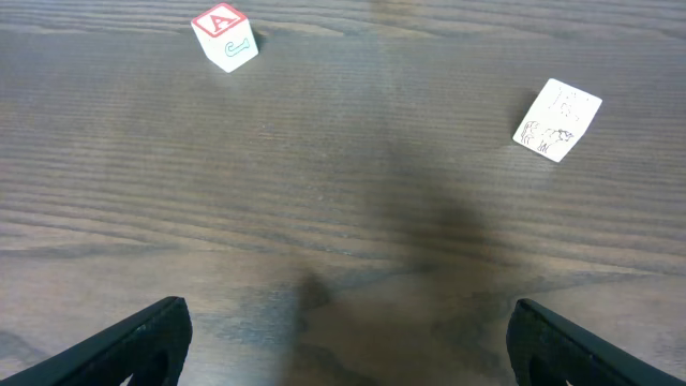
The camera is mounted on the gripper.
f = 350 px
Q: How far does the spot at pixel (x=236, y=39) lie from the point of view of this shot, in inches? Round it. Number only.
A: 10
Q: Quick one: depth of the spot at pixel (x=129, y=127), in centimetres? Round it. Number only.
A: 24
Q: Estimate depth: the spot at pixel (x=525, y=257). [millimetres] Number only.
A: 183
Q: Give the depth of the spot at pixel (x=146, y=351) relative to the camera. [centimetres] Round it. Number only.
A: 8
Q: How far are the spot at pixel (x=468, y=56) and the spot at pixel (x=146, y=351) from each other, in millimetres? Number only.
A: 264
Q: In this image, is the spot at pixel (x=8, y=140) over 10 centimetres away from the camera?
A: yes
